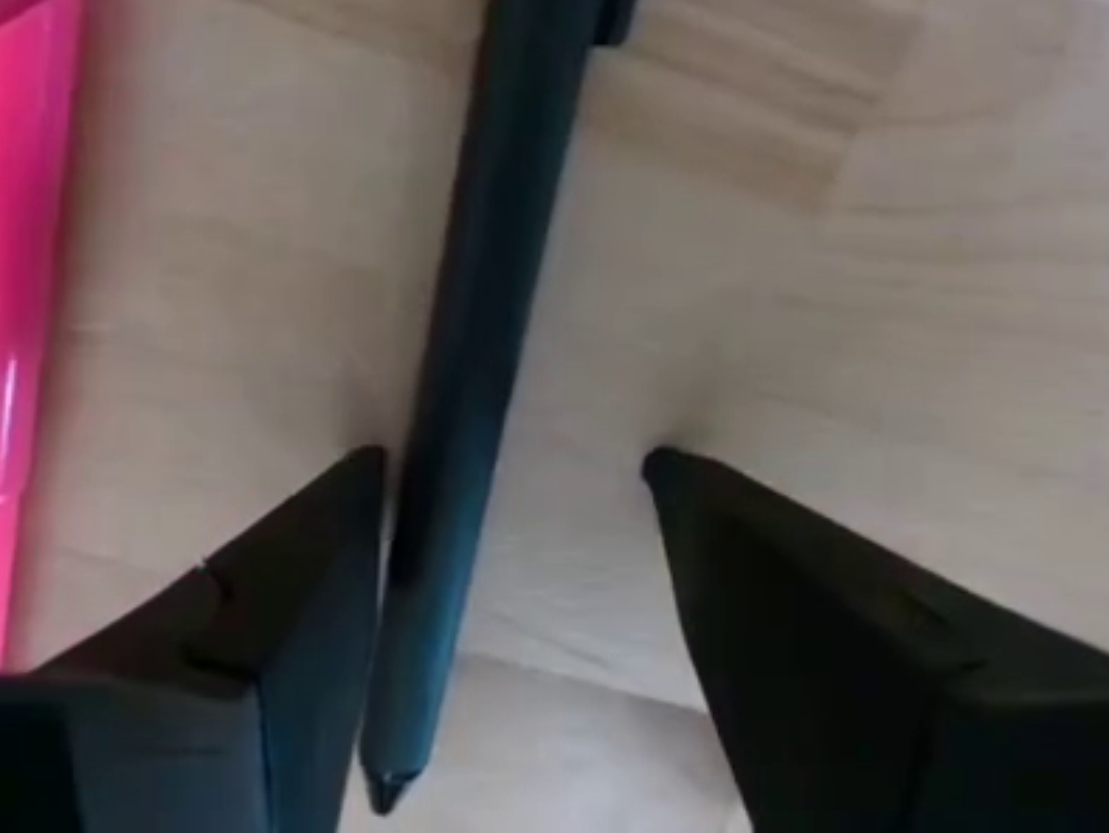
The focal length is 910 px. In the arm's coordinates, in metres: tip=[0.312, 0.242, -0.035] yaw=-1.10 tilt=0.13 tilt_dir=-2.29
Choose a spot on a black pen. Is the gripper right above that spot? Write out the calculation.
Black pen: pixel (468, 384)
Where the gripper would land: (520, 484)
Gap right in the image ≈ -0.007 m
Gap up in the image ≈ 0.016 m
Image right, in the arm's axes = (cos(yaw), sin(yaw)) = (cos(-1.10), sin(-1.10)) = (0.454, -0.891)
Image up, in the arm's axes = (-sin(yaw), cos(yaw)) = (0.891, 0.454)
Move = gap right × image right + gap up × image up = -0.007 × (0.454, -0.891) + 0.016 × (0.891, 0.454) = (0.011, 0.014) m
Goal = tip + move = (0.312, 0.242) + (0.011, 0.014) = (0.323, 0.256) m
Distance to move = √(0.011² + 0.014²) = 0.018 m
Lined up (within 0.02 m)? 0.018 < 0.02, so yes
